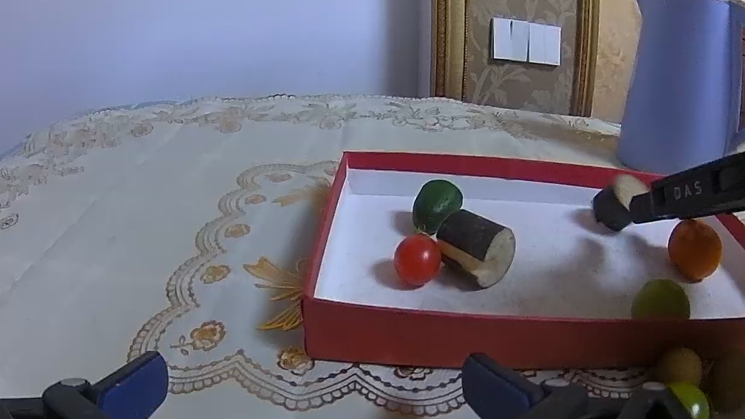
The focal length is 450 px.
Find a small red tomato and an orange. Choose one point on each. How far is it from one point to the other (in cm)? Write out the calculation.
Small red tomato: pixel (416, 255), depth ≈ 23.5 cm
Orange: pixel (693, 242), depth ≈ 22.2 cm
Offset in the image plane ≈ 20.1 cm
Depth offset = 23.5 - 22.2 = 1.3 cm
Total distance = √(offset in the image plane² + depth offset²) = √(20.1² + 1.3²) = 20.1 cm
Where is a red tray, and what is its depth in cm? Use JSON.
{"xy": [583, 321], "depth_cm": 16.4}
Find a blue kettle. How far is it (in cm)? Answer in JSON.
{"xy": [683, 103], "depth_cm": 33.9}
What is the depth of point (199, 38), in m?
0.883
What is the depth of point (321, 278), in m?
0.246
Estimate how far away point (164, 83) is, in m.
0.922
